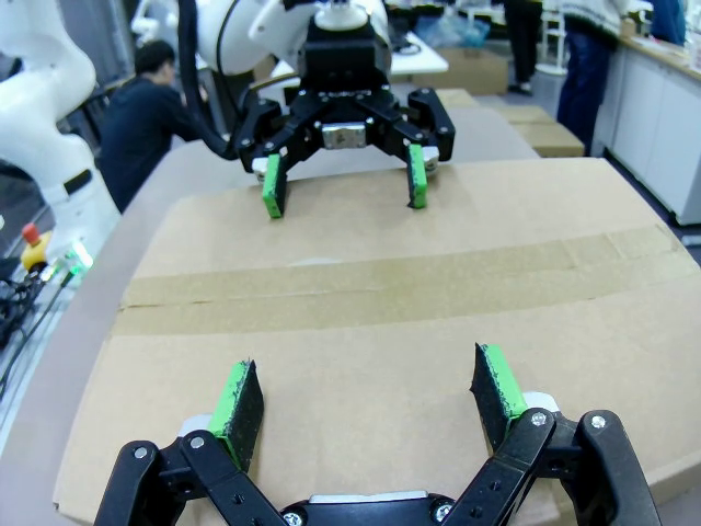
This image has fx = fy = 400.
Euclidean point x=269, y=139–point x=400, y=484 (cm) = 22
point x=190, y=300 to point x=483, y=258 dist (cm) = 16
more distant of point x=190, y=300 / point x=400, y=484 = point x=190, y=300
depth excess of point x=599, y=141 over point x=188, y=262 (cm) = 179
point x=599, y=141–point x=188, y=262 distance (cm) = 252
